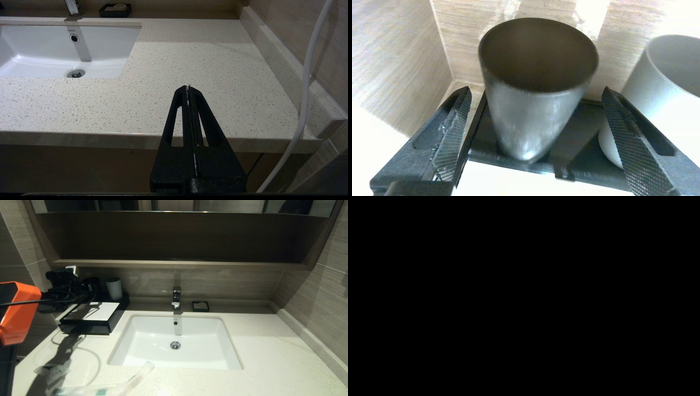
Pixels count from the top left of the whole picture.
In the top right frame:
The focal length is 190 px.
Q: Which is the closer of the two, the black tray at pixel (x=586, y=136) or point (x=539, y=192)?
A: point (x=539, y=192)
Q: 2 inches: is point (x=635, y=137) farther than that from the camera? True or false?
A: True
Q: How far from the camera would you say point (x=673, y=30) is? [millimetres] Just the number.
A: 190
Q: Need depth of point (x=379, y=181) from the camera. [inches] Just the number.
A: 2.3
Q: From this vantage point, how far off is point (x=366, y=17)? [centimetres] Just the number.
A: 12.6
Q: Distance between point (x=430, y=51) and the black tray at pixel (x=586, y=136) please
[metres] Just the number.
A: 0.197
